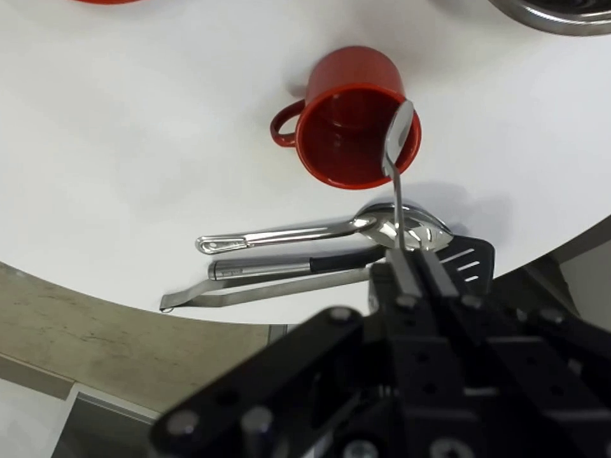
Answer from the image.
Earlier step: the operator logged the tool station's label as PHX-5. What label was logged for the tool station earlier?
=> It was PHX-5.
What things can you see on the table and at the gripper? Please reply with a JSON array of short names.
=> ["red mug", "spoon held by the gripper", "slotted metal spoon", "black slotted spatula", "metal tongs", "white table", "black gripper"]
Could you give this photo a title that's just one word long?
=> Kitchenware
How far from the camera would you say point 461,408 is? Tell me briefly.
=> The depth is 8.2cm.
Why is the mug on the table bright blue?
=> The mug isn't blue; it's red.
